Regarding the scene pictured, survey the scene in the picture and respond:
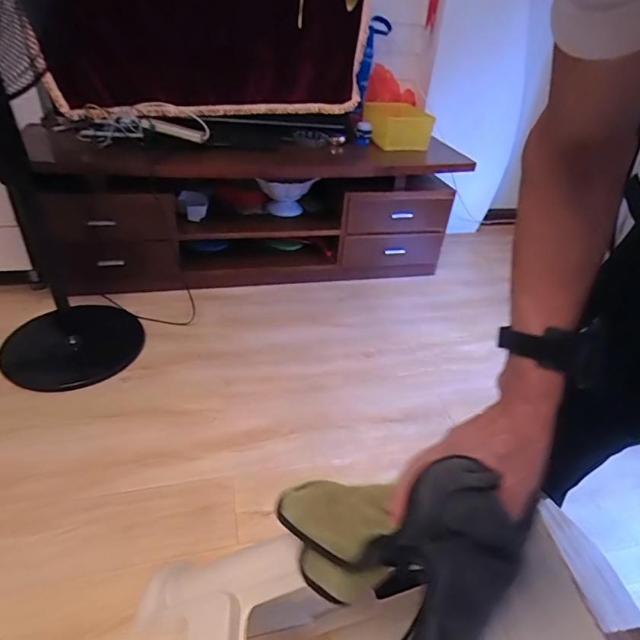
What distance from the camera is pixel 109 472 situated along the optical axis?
1.02 metres

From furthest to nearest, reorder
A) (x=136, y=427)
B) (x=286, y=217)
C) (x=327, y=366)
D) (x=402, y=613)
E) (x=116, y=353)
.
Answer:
(x=286, y=217) → (x=116, y=353) → (x=327, y=366) → (x=136, y=427) → (x=402, y=613)

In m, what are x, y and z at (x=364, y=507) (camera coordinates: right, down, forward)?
(0.044, 0.186, 0.436)

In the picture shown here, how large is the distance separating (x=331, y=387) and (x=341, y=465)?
0.27 metres

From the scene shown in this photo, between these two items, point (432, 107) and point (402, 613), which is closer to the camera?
point (402, 613)

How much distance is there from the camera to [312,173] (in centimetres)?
161.0

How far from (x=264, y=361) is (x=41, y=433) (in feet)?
2.00

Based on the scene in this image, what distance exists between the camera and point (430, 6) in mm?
1553

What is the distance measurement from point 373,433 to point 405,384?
0.23m

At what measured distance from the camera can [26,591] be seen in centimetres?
81.8

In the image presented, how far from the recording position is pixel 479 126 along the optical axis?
6.150ft

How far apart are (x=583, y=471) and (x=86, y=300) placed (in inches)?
61.27

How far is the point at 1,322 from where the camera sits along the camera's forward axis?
5.051ft

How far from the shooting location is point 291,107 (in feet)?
4.74

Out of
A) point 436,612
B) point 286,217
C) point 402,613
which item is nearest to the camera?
point 436,612

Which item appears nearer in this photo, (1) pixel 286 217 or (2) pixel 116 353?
(2) pixel 116 353

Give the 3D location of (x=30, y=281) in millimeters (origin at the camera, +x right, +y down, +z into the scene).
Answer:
(-1060, -141, 1613)

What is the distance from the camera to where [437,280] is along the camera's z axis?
1.88 m

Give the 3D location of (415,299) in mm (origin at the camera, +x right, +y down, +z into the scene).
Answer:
(377, -80, 1738)

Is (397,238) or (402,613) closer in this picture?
(402,613)

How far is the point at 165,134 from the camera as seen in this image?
1.41 m

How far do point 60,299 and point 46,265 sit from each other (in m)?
0.19

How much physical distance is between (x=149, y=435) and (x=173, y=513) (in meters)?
0.23
